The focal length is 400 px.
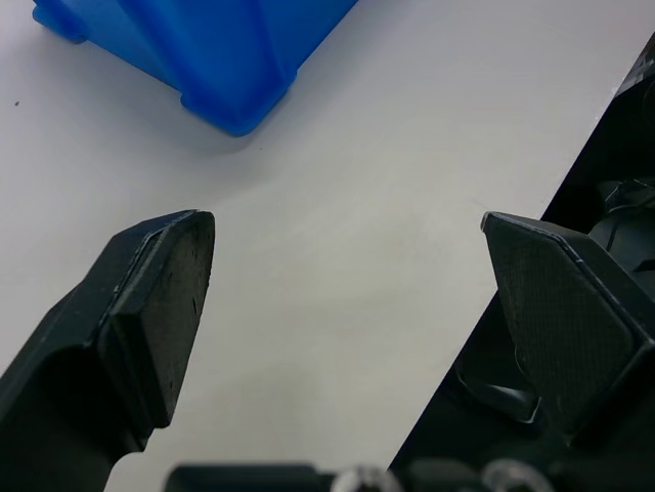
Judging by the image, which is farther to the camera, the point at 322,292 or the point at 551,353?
the point at 322,292

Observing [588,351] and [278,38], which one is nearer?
[588,351]

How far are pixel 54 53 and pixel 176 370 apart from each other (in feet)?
0.927

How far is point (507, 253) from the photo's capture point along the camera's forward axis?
0.290ft

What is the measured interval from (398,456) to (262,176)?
13.5cm

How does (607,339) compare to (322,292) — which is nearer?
(607,339)

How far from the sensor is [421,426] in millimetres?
140

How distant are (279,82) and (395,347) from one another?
13.3 cm

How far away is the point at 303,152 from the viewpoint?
202 mm

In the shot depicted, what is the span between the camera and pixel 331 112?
0.692ft

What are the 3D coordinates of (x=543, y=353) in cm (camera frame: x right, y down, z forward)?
(4.1, 2.0, 7.3)

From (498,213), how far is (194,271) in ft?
0.232

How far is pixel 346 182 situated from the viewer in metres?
0.189

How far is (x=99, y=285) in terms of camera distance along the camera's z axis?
6.1 cm

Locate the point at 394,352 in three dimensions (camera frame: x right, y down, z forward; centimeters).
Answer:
(2.6, 4.0, 15.0)

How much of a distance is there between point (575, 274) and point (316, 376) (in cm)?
10.2

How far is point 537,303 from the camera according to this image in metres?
0.075

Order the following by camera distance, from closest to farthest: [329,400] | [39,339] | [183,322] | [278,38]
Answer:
[39,339] < [183,322] < [329,400] < [278,38]

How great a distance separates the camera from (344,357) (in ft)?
0.493

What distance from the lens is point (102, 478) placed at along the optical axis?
0.202 ft

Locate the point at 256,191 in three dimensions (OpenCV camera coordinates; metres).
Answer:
(-0.033, -0.025, 0.195)

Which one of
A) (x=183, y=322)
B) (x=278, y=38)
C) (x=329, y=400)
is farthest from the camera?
(x=278, y=38)
